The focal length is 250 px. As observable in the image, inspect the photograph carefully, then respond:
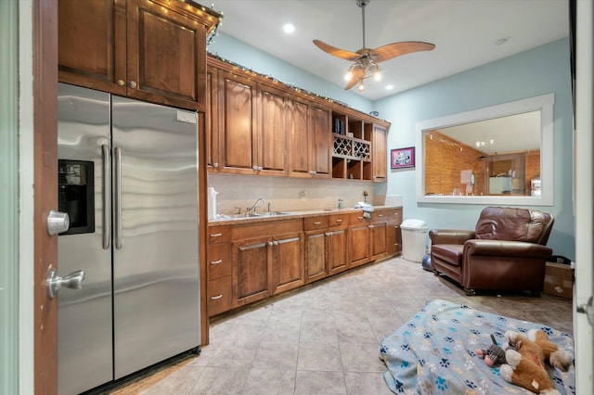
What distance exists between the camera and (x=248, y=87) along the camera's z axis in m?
2.75

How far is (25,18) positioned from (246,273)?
2.21 metres

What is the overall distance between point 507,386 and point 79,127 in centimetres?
272

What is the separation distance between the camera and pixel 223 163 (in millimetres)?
2564

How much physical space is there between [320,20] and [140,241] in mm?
2829

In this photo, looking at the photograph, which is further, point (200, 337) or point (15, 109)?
point (200, 337)

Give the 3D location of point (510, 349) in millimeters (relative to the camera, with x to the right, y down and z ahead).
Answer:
(1325, 940, 1521)

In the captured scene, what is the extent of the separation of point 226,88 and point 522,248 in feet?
11.7

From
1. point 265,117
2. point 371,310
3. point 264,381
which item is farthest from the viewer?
point 265,117

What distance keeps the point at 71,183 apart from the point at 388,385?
2199 millimetres

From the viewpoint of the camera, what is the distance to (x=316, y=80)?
4051 mm

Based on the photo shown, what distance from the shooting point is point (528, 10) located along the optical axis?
2625 millimetres

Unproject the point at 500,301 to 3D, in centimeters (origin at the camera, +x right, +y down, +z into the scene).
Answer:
(221, 113, 267)

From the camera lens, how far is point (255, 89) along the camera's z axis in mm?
2811

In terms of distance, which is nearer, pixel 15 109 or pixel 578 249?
pixel 578 249

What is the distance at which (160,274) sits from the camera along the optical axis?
1.65 meters

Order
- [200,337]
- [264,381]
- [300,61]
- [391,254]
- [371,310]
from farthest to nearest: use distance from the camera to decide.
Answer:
[391,254]
[300,61]
[371,310]
[200,337]
[264,381]

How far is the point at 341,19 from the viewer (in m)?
2.70

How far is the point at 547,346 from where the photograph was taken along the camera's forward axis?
1518 millimetres

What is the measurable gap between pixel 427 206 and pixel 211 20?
4112mm

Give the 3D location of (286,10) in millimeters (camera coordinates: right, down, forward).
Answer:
(-112, -1957, 2570)

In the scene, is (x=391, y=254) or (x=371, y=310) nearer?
(x=371, y=310)

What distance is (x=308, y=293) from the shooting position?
2.91 m
